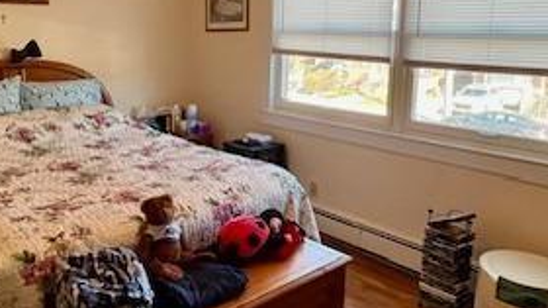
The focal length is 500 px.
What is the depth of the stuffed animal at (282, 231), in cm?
217.2
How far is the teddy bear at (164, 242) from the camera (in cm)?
197.1
